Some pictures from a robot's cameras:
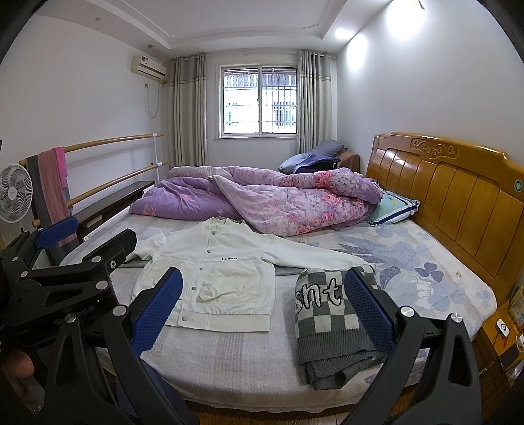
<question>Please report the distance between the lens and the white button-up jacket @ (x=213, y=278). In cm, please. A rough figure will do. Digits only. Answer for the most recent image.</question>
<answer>69</answer>
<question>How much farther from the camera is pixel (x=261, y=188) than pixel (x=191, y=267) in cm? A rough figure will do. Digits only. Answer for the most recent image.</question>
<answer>53</answer>
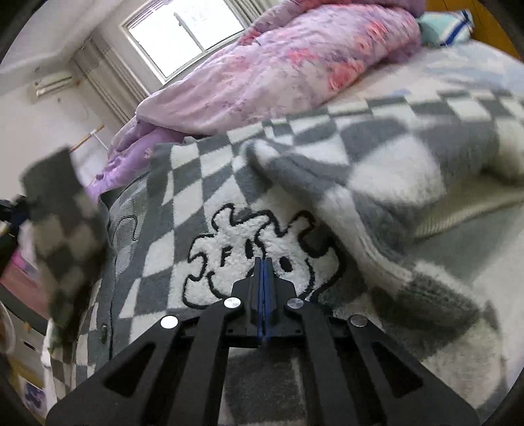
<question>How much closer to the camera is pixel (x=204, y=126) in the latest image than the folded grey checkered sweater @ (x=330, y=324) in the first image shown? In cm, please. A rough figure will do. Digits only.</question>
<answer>7</answer>
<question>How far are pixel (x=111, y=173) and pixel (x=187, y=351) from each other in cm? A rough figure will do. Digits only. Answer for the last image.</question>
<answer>79</answer>
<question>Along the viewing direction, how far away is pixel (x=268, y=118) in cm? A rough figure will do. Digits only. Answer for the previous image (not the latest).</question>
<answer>331</answer>
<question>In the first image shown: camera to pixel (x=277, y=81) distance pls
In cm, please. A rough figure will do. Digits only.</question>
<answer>305</answer>
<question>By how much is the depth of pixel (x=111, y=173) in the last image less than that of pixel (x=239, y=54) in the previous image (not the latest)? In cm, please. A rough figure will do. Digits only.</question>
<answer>215</answer>
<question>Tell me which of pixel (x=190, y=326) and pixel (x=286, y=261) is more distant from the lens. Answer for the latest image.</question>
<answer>pixel (x=286, y=261)</answer>
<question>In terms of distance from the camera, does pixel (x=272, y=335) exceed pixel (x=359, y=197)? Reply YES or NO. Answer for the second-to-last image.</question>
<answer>NO</answer>
